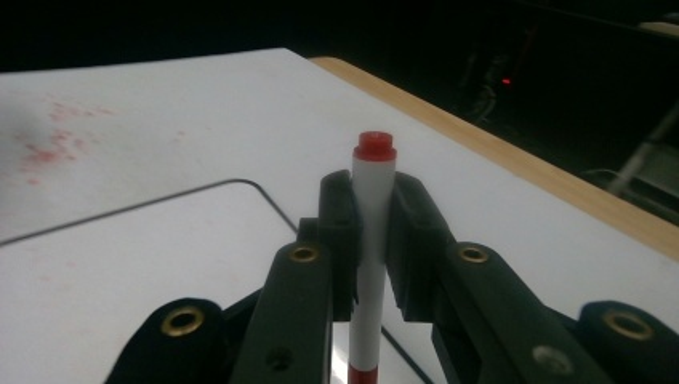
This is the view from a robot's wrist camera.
Please tell me the depth of the spot at (620, 76) as seen from the camera. Answer in a sentence.
Answer: The camera is separated from the spot at (620, 76) by 1.29 meters.
What distance separates the spot at (599, 167) from the camera? Answer in a sentence.
Answer: By my estimate, the spot at (599, 167) is 1.39 meters from the camera.
Find the distance between the spot at (614, 85) and the camera. Answer in a sentence.
Answer: Looking through the camera, the spot at (614, 85) is about 1.31 meters away.
Please report the distance between the lens and the spot at (577, 76). Answer in a sentence.
Answer: The camera is separated from the spot at (577, 76) by 1.44 meters.
